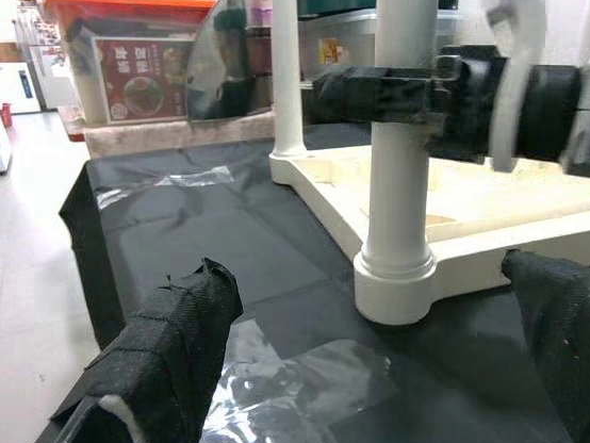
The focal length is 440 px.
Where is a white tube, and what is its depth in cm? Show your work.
Position in the image: (290, 145)
Opposite edges: (273, 69), (299, 69)
Size in the image = 299 - 273 = 26 px
Actual size ≈ 3.3 cm
Depth = focal length * actual size / size in the image = 440 * 3.3 / 26 = 55.8 cm
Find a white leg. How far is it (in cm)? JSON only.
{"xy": [396, 264], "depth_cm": 27.8}
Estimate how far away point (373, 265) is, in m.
0.285
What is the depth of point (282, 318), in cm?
30.2
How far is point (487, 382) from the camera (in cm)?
24.0
